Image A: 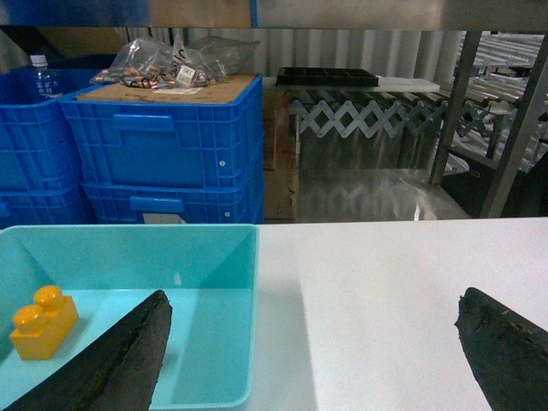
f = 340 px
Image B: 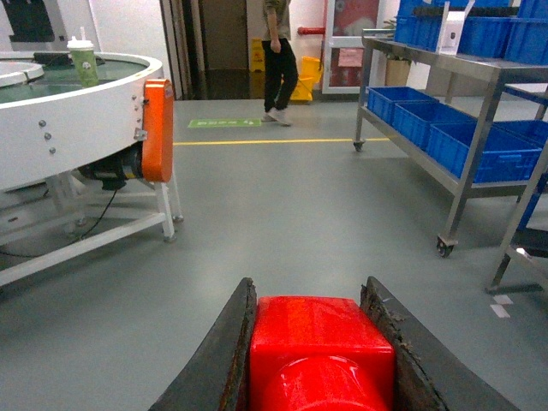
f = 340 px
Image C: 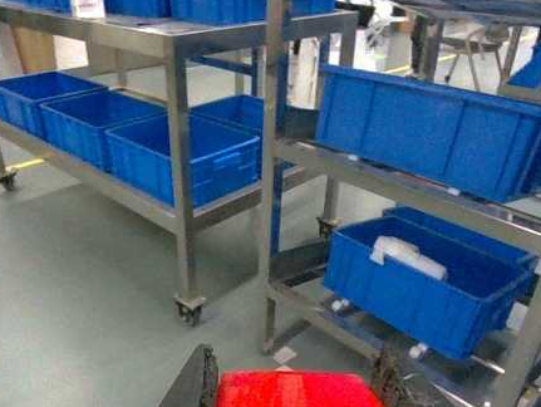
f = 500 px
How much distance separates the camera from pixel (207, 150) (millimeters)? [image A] About 615 mm.
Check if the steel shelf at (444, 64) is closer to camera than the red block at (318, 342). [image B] Nope.
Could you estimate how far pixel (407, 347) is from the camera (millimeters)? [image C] About 1302 mm.
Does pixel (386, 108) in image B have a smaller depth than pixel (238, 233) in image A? Nope.
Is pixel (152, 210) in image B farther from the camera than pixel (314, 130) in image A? Yep.
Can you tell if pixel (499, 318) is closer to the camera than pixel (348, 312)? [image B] Nope.
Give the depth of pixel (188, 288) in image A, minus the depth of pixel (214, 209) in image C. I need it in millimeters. -1047 mm.
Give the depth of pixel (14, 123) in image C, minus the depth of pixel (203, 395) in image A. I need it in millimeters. 1842 mm.
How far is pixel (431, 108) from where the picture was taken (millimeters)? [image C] About 997 mm.
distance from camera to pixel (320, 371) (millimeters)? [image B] About 68 mm.
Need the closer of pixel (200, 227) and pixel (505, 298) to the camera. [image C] Pixel (505, 298).
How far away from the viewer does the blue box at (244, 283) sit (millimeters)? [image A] About 468 mm.
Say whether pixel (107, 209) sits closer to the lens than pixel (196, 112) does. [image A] Nope.
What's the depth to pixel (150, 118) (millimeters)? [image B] About 1434 mm.
